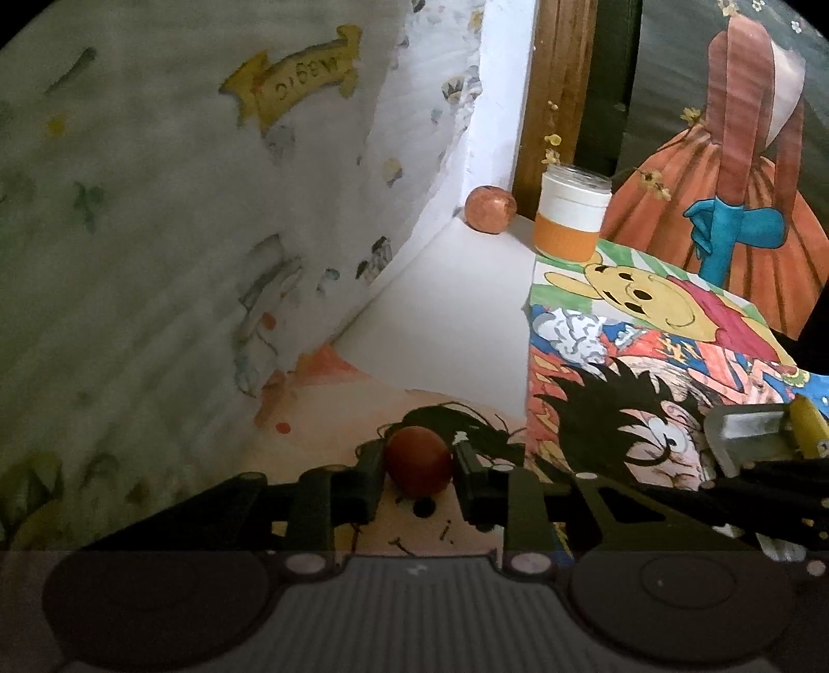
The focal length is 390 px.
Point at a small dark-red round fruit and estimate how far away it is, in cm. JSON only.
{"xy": [417, 462], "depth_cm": 14.9}
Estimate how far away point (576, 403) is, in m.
0.229
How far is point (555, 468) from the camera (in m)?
0.185
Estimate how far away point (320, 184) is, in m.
0.130
